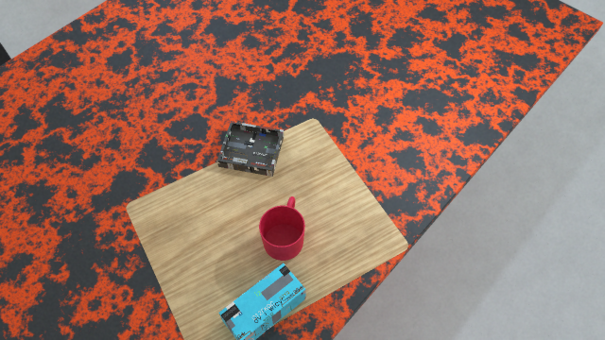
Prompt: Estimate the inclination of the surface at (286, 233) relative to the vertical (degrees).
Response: 90°

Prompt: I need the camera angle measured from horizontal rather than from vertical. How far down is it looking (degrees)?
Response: 58°

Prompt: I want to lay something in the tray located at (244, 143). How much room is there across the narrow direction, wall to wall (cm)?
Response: 9 centimetres

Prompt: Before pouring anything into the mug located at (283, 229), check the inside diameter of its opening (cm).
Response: 8 centimetres

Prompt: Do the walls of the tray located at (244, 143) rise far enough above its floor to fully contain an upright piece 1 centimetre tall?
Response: yes

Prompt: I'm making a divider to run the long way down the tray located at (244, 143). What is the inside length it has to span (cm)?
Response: 10 centimetres

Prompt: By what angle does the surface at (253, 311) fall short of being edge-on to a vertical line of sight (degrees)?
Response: 90°

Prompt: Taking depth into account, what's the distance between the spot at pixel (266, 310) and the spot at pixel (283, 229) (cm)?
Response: 18 centimetres

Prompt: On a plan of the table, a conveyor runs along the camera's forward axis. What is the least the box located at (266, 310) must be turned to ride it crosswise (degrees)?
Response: 40°

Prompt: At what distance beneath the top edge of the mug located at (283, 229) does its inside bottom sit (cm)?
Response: 7 centimetres

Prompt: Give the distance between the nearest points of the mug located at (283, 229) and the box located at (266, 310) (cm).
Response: 2 centimetres

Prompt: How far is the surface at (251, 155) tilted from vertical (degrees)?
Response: 90°

